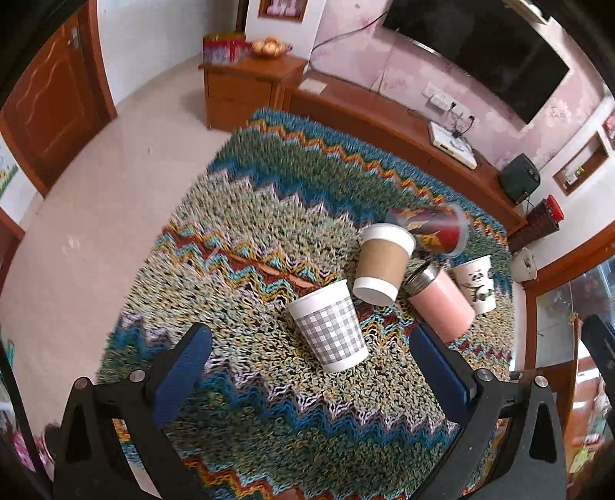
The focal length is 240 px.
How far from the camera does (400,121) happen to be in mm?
1083

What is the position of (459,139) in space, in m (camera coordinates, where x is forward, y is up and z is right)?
(1.111, 0.727, 0.934)

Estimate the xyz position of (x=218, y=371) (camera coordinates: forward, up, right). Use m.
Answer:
(0.231, -0.129, -0.101)

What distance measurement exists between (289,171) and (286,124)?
0.136 metres

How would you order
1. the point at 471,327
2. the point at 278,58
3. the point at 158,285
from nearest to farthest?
the point at 158,285 < the point at 471,327 < the point at 278,58

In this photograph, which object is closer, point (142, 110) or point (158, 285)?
point (158, 285)

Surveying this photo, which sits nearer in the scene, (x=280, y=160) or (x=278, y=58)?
(x=280, y=160)

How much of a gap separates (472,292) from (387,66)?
1.400m

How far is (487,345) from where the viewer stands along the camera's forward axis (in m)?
0.307

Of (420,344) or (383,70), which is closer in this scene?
(420,344)

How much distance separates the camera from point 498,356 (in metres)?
0.304

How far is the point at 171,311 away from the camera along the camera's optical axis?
0.798 ft

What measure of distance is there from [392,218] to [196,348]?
29.2cm

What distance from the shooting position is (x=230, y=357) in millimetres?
239

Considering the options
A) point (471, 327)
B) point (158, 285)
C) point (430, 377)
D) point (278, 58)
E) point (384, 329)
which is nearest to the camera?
point (430, 377)

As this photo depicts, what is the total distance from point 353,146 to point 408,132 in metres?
0.887

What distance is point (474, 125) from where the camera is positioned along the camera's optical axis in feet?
3.547

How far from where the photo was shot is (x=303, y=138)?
404mm

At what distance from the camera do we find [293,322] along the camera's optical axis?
27.1 cm

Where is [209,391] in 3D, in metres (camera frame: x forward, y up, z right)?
(0.219, -0.152, -0.112)

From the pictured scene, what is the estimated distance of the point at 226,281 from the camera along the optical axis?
0.275 metres

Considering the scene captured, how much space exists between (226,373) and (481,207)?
5.167ft

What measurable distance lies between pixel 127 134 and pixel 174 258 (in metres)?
1.613
